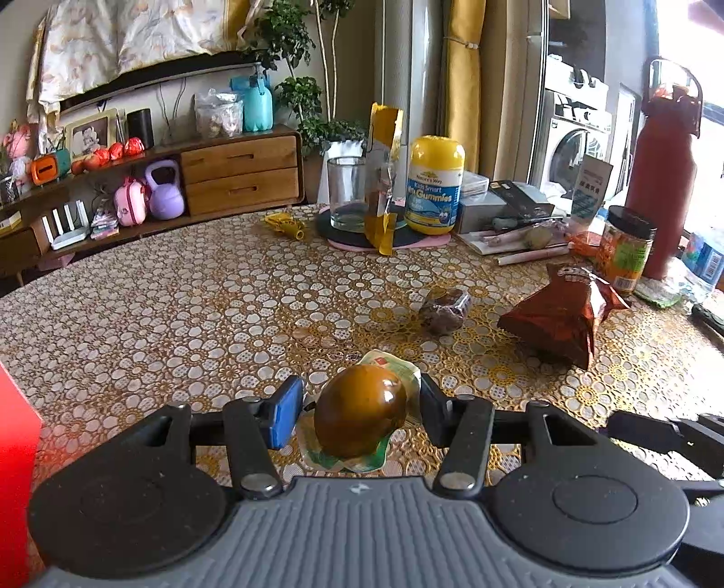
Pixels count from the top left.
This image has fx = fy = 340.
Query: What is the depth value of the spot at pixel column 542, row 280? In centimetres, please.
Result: Around 30.5 centimetres.
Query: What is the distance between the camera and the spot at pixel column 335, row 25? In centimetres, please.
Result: Around 112.9 centimetres.
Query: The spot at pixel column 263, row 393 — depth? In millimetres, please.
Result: Around 193 millimetres.
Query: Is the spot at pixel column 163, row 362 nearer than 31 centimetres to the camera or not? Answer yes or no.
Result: Yes.
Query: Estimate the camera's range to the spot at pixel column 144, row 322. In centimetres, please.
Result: Around 24.2 centimetres.
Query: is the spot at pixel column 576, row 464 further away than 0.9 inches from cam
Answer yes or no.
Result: Yes.
